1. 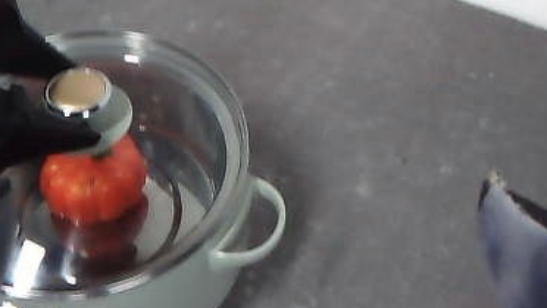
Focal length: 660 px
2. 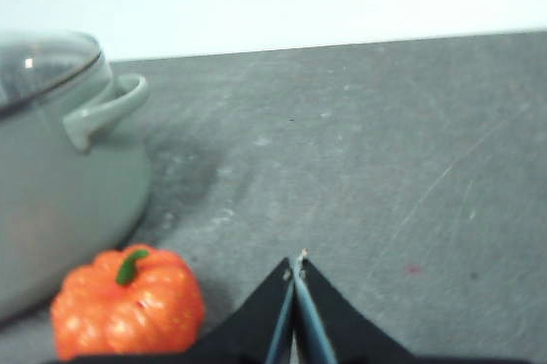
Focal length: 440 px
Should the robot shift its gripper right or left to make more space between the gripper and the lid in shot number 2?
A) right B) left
A
